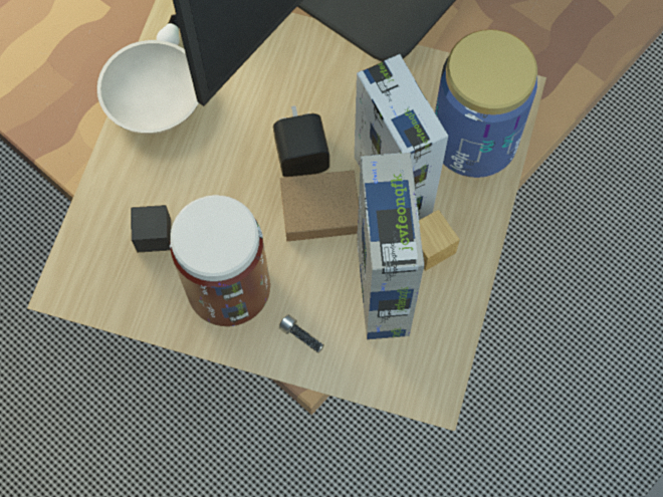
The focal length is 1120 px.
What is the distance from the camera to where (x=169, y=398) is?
180.4 centimetres

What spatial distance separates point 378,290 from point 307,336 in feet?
0.437

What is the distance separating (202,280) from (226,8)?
21.6cm

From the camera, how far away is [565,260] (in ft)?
6.185

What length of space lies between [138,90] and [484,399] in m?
0.936

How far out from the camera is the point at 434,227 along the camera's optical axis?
0.983 m

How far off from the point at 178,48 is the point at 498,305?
94.9 cm

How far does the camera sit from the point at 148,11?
3.625ft

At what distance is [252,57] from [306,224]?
7.58 inches

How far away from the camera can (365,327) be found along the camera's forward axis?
3.233 ft

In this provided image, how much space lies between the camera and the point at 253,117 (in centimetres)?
106.1

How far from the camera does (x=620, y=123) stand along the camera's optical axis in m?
1.978

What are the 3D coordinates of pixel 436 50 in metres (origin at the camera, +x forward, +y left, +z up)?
(1.087, -0.102, 0.192)

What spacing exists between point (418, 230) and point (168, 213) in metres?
0.278

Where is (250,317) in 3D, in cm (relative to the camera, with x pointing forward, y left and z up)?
(97.7, 7.0, -6.0)

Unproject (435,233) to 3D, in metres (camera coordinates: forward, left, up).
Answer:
(0.981, -0.091, 0.013)

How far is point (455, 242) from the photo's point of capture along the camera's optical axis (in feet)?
3.213

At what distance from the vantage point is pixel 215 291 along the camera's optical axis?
35.14 inches
